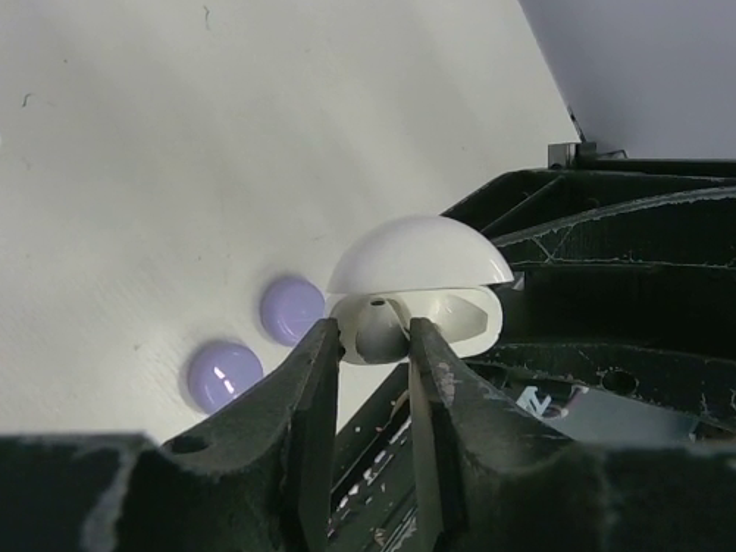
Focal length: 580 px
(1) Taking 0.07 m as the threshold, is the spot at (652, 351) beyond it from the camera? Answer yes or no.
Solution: Yes.
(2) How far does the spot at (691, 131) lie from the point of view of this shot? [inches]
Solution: About 26.4 in.
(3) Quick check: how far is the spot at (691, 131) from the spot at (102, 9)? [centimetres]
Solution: About 63.9 cm.
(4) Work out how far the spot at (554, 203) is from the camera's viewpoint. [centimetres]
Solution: About 19.2 cm.
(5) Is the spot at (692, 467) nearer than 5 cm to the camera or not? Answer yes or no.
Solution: Yes.
